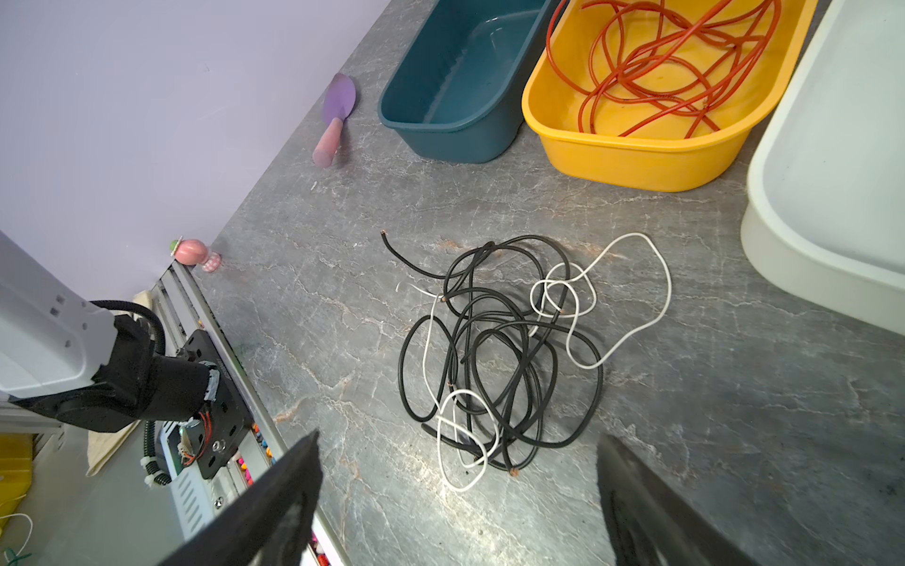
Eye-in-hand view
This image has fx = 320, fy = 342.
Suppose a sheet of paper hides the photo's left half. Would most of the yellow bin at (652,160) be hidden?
No.

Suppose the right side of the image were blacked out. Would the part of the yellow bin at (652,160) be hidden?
Yes.

